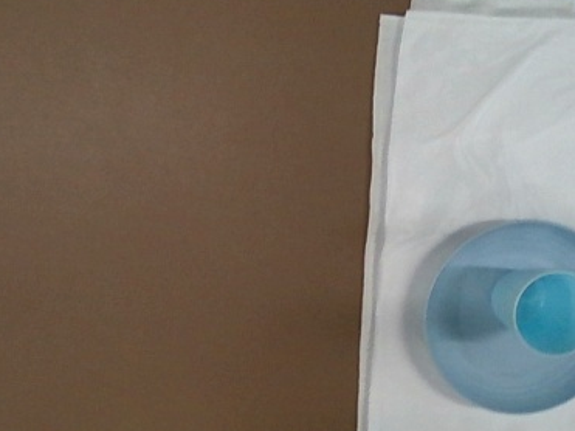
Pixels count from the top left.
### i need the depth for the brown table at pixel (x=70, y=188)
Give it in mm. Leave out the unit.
602

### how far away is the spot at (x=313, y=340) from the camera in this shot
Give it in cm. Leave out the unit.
62.0

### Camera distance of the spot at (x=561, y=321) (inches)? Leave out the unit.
22.4

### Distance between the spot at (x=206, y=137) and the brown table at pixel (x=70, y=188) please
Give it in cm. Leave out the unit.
14.8

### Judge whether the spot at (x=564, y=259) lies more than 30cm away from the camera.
yes

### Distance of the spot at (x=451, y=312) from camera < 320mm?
no

